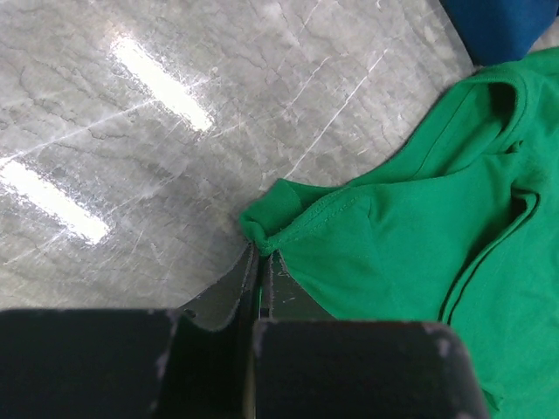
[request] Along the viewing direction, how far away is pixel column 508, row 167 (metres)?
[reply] 0.218 m
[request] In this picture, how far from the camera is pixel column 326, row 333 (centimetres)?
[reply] 3.2 cm
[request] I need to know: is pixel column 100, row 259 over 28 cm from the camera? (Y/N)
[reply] N
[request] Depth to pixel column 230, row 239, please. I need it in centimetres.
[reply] 17.4 cm
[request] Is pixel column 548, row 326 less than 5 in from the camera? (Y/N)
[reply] N
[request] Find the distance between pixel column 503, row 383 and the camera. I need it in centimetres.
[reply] 26.2 cm
